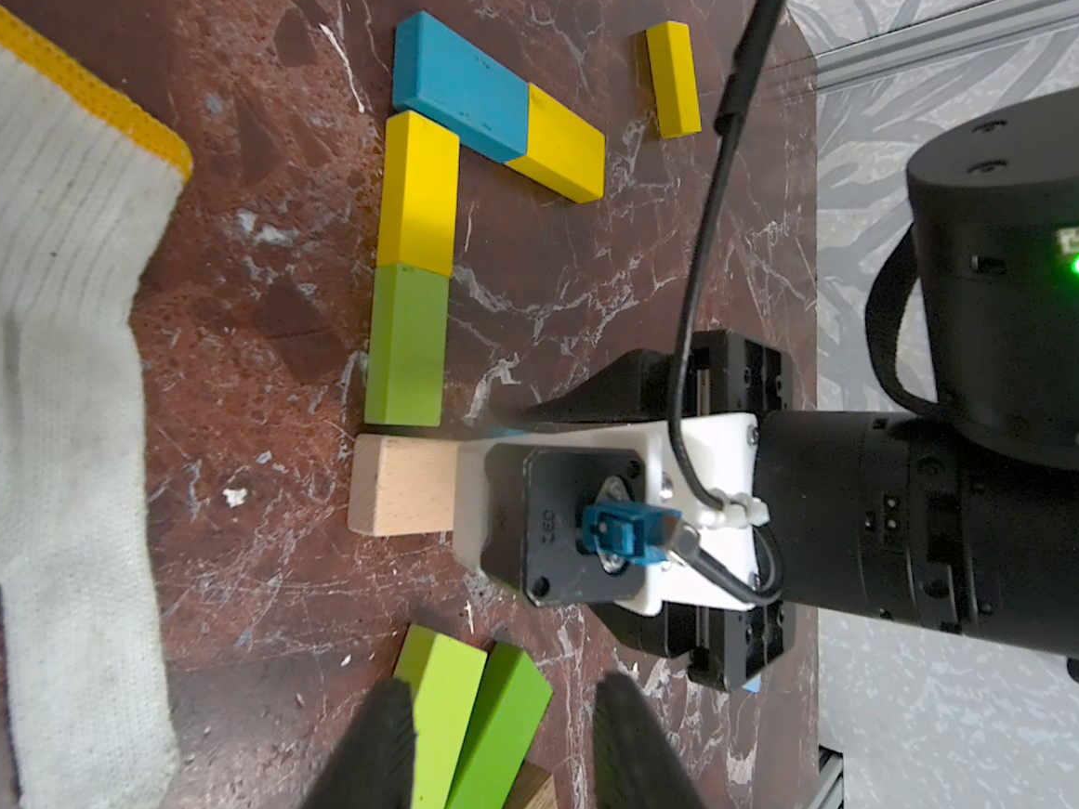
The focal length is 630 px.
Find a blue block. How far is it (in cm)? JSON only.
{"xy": [449, 80], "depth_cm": 22.4}
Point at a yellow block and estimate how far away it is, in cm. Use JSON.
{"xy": [567, 150], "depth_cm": 28.0}
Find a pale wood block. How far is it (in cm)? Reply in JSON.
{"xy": [406, 470], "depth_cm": 20.3}
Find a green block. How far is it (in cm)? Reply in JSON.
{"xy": [511, 691], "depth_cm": 23.9}
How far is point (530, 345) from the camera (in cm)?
28.0
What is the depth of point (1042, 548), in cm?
14.4
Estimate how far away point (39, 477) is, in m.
0.133
